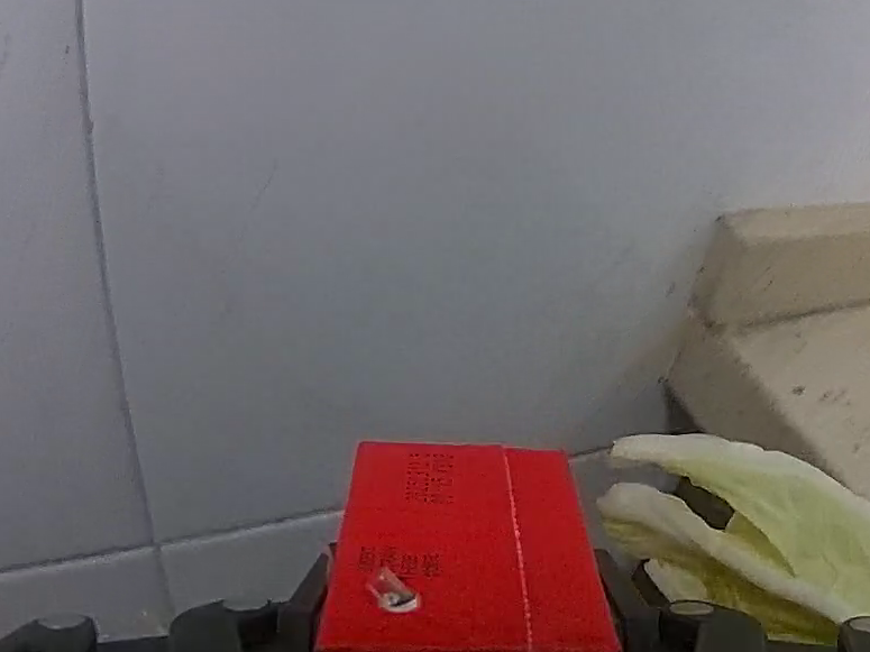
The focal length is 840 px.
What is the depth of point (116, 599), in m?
0.297
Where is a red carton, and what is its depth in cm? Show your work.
Location: (467, 581)
Edges: (318, 619), (615, 627)
Span in pixels = √((615 − 318)² + (627 − 619)²) = 297 px
Actual span ≈ 3.7 cm
Distance from the camera = focal length × actual span / span in pixels = 840 × 3.7 / 297 = 10.5 cm
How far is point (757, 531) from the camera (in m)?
0.151
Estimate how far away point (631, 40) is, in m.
0.227
